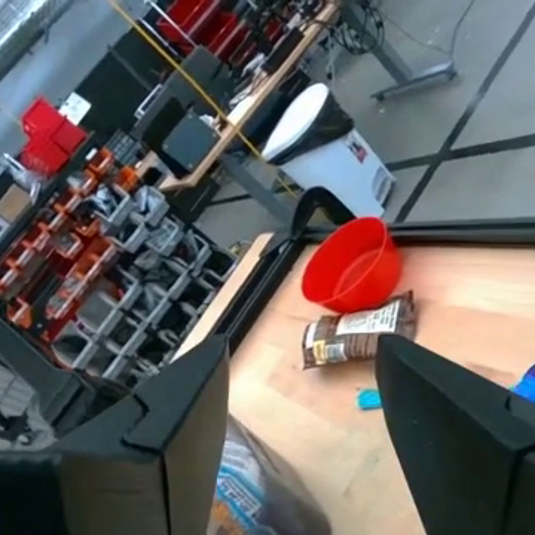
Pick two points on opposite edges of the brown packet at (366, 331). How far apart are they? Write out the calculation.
True size ≈ 12.1 cm
Edge pixels: (303, 350), (416, 317)
Apparent size = sqrt((416 - 303)^2 + (350 - 317)^2) = 118 px
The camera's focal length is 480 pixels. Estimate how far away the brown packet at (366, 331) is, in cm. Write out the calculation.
Distance from the camera = focal length * true size / apparent size = 480 * 12.1 / 118 = 49.2 cm
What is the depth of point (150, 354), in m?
2.276
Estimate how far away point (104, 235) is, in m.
2.164
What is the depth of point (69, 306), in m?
2.144
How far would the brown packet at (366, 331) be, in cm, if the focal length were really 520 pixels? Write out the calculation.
Distance from the camera = focal length * true size / apparent size = 520 * 12.1 / 118 = 53.3 cm
